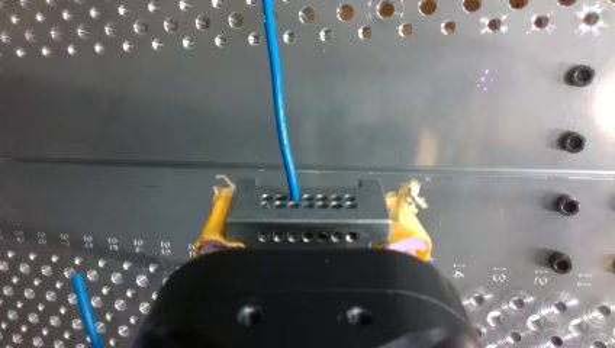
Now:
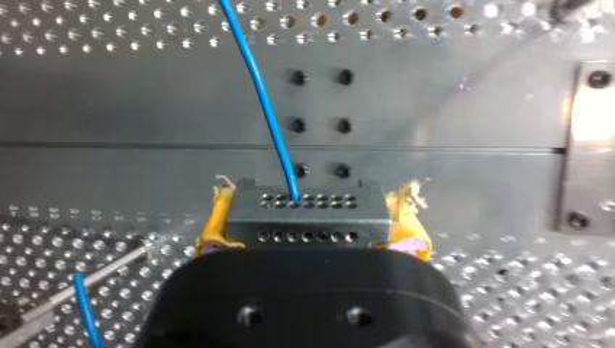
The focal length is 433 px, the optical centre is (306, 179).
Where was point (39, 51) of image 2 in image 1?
[187, 43]
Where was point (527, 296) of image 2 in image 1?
out of view
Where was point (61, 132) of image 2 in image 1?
[211, 149]
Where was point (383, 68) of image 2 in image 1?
out of view
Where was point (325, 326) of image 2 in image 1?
on the gripper
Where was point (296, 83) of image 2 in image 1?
[575, 83]
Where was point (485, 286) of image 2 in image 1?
out of view
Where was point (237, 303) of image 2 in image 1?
on the gripper
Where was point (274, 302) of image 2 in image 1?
on the gripper
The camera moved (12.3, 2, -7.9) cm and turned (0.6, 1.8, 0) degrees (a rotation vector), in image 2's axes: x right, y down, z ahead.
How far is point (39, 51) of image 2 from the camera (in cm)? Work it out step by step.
In image 1: (187, 43)
Lens distortion: small
Corrected for the turn = (187, 43) rotated by (-0.6, -1.8, 0) degrees = (173, 47)
Shift in x = 173 - 39 = 134 px
Pixels from centre = 173 - 306 = -133 px
Depth = (focal length * move right - pixels from centre * move ahead) / shift = (433 * 12.3 - (-133) * (-7.9)) / 134 = (5325.9 - 1050.7) / 134 = 4275.2 / 134 = 31.9 cm
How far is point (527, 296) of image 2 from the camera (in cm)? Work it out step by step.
In image 1: out of view, so can't triangulate
Depth by eye ~ 27.8 cm
